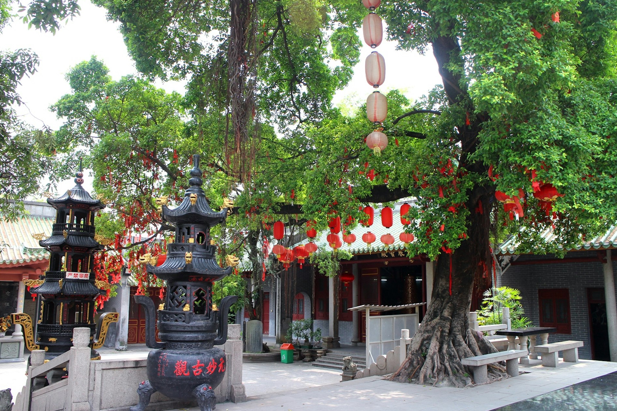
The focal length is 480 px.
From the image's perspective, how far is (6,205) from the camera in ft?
28.0

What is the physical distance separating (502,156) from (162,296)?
933cm

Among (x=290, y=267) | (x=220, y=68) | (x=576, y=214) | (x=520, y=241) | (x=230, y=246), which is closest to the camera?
(x=576, y=214)

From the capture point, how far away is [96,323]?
1043 centimetres

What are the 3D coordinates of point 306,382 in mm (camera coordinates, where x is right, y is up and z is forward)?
(-63, -4542, 12342)

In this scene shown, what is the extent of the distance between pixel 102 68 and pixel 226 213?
741 cm

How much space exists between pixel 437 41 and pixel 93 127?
26.2 ft

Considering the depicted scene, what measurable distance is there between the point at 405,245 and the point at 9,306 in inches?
520

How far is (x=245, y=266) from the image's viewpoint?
1839 centimetres

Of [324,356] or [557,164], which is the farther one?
[324,356]

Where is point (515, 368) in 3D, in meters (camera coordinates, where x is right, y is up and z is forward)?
(3.87, -3.04, 8.99)

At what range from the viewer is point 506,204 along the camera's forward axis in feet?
22.1

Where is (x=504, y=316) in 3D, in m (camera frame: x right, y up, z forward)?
(4.58, -2.59, 11.26)

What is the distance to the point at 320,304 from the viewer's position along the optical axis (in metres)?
19.7

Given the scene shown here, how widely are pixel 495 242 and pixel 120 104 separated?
9.10 metres

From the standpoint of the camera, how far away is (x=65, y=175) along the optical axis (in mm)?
11385

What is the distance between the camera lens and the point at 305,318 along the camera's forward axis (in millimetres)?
20334

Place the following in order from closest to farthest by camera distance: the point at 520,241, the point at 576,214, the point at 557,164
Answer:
1. the point at 557,164
2. the point at 576,214
3. the point at 520,241

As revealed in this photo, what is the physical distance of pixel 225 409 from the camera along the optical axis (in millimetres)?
6669

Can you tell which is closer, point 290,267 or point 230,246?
point 230,246

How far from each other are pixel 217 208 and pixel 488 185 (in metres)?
5.51

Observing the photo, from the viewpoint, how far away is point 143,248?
11.8 m

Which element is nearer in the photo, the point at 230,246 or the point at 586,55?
the point at 586,55
